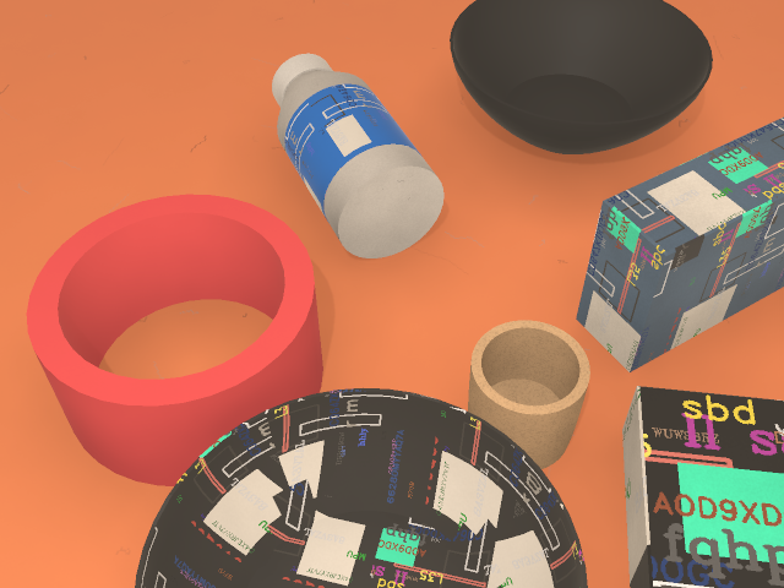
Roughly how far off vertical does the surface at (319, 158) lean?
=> 36°
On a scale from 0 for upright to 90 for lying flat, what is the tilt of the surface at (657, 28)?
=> 29°
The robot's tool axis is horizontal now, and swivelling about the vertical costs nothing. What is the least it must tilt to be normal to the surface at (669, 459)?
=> 90°
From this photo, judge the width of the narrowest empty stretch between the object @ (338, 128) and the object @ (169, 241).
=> 27mm
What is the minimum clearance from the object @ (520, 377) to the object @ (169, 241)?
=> 55mm
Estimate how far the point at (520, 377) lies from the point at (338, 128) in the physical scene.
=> 126mm
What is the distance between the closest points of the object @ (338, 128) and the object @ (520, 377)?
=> 79mm
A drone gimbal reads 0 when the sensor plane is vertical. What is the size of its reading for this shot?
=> 48°
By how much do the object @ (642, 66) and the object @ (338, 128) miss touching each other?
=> 36mm
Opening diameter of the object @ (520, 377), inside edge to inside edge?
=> 32mm
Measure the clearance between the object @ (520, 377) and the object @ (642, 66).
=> 104mm
